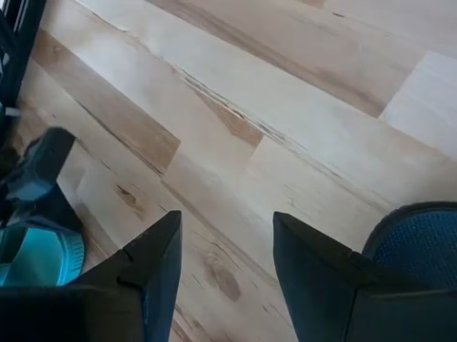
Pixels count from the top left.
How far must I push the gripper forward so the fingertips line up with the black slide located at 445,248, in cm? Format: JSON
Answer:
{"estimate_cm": 2.2}
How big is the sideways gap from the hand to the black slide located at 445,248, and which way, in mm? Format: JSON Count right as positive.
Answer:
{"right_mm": 99}
